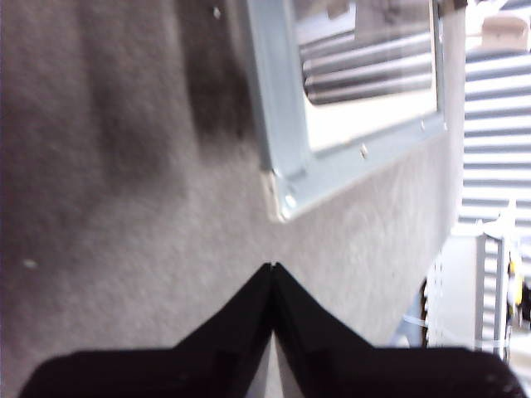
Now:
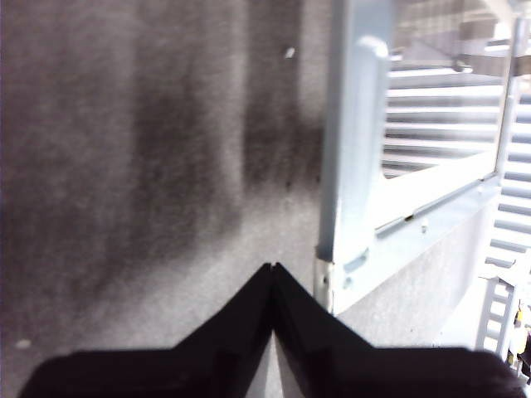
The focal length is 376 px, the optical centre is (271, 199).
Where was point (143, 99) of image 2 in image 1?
[92, 58]
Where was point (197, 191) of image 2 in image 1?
[155, 137]
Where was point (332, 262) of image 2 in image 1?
[272, 172]
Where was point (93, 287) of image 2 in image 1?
[77, 218]
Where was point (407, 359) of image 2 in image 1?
on the gripper
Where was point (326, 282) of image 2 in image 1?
[271, 190]
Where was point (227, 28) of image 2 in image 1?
out of view
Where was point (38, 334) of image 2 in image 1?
[37, 257]
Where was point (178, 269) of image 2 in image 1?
[151, 206]
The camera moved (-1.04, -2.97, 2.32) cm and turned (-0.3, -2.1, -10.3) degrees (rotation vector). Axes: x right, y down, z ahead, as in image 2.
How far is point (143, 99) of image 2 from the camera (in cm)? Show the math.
In image 1: (92, 58)
Lens distortion: small
Without the rotation = (92, 58) rotated by (0.3, 2.1, 10.3) degrees = (136, 30)
Parallax in y = 30 - 99 = -69 px
Pixels from centre = 30 - 199 = -169 px
Depth = (focal length * move down - pixels from centre * move ahead) / parallax = (376 * (-2.97) - (-169) * 2.32) / (-69) = (-1116.72 - (-392.08)) / (-69) = -724.64 / (-69) = 10.5 cm
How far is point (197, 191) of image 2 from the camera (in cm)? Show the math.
In image 1: (155, 137)
Lens distortion: small
Without the rotation = (155, 137) rotated by (0.3, 2.1, 10.3) degrees = (183, 117)
Parallax in y = 117 - 191 = -74 px
Pixels from centre = 117 - 199 = -82 px
Depth = (focal length * move down - pixels from centre * move ahead) / parallax = (376 * (-2.97) - (-82) * 2.32) / (-74) = (-1116.72 - (-190.24)) / (-74) = -926.48 / (-74) = 12.5 cm
